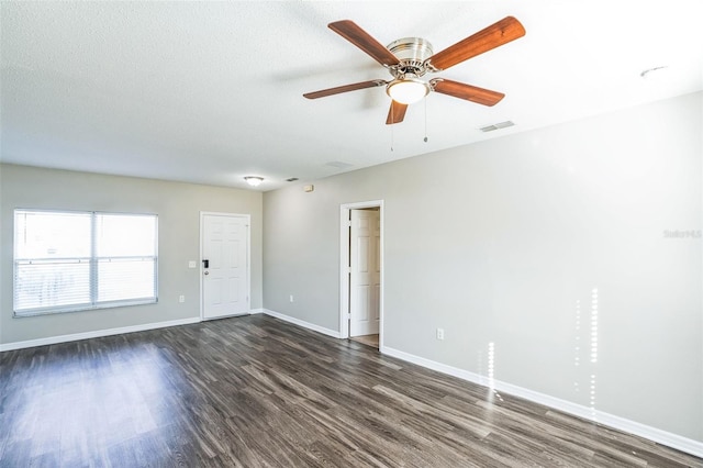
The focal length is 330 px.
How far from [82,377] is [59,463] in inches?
68.2

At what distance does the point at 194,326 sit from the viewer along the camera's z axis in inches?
229

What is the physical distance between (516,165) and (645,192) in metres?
1.02

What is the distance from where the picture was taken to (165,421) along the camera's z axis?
2.77m

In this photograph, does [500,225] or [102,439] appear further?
[500,225]

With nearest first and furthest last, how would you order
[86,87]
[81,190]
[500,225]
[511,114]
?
[86,87], [511,114], [500,225], [81,190]

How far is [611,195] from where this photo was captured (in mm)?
2723

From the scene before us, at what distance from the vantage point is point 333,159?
14.3 ft

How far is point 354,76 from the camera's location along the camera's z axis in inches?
85.9

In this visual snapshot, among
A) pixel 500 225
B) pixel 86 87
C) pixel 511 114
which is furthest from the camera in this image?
pixel 500 225

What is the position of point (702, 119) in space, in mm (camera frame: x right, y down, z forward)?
(2534, -829, 2361)

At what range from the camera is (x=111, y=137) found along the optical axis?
344 centimetres

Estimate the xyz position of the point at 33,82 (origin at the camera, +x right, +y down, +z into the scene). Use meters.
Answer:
(-2.18, -1.04, 2.25)

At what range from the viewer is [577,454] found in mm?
2354

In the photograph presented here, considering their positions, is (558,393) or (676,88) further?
(558,393)

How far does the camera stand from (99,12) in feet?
5.15

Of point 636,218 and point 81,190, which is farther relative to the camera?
point 81,190

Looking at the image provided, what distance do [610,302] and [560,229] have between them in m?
0.71

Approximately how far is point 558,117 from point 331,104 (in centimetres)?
199

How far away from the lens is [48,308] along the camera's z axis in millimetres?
4812

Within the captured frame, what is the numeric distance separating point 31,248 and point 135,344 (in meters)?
2.01

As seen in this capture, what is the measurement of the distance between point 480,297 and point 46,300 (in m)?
6.01

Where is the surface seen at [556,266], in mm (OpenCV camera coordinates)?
(1878, 297, 2998)
